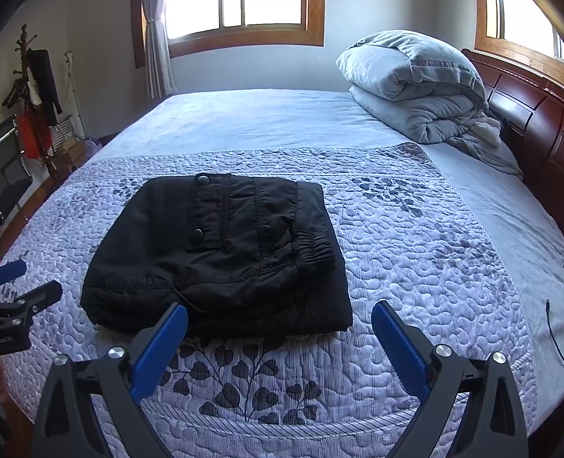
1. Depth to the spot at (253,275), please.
22.1cm.
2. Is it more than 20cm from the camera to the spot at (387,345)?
No.
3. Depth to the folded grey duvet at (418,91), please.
68.8cm.
